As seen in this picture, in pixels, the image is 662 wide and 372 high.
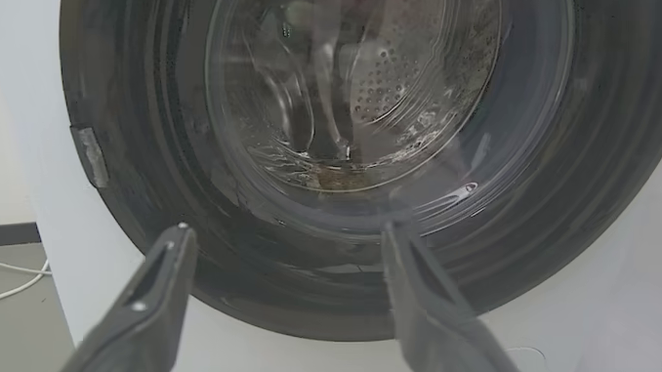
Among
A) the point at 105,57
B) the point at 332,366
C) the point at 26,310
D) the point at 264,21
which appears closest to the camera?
the point at 105,57

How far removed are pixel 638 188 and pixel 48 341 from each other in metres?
0.882

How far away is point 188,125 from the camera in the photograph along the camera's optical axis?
1.241ft

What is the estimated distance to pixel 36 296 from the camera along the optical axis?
887 millimetres

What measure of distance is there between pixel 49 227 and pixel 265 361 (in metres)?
0.273

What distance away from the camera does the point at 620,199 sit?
447 mm

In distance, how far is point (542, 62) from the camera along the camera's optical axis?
425mm

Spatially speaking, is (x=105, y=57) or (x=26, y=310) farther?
(x=26, y=310)

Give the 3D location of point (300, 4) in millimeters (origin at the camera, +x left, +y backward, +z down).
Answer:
(26, -400, -150)

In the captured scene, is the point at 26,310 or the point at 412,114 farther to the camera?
the point at 26,310

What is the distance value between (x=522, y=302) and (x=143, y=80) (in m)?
0.479

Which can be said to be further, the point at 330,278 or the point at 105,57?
the point at 330,278

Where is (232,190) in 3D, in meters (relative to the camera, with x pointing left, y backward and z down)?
(0.088, -0.424, 0.004)

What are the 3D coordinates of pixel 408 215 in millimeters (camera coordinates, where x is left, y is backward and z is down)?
(-77, -487, 30)

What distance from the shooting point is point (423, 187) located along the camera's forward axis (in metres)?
0.494

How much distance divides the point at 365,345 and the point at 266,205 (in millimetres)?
220

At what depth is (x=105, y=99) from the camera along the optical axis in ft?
1.088

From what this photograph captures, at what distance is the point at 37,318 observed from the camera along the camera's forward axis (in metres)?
0.833

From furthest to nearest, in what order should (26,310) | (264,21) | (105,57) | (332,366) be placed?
(26,310) > (332,366) > (264,21) > (105,57)

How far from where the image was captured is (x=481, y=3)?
42.5cm

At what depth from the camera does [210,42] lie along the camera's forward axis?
365 millimetres

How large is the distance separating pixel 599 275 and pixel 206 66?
50.3 centimetres

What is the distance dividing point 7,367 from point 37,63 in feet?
2.078
